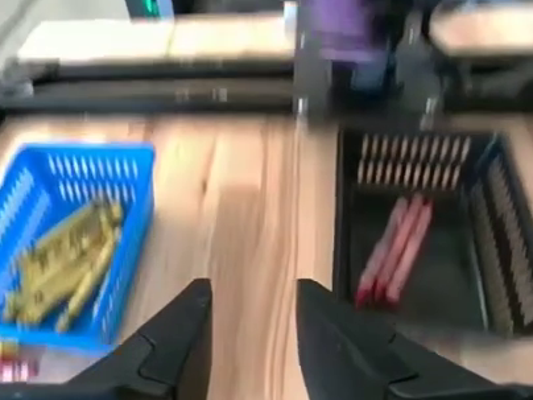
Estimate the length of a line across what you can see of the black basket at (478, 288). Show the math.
True span: about 13.6 cm
Opposite edges: (449, 327), (456, 132)
Apparent span = sqrt((456 - 449)^2 + (327 - 132)^2) = 195 px
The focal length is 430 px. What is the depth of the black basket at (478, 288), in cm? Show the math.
Depth = focal length * true span / apparent span = 430 * 13.6 / 195 = 30.0 cm
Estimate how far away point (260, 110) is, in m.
0.41
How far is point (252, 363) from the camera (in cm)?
27.0
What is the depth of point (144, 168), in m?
0.32
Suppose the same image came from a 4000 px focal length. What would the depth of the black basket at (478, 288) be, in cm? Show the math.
Depth = focal length * true span / apparent span = 4000 * 13.6 / 195 = 279.0 cm
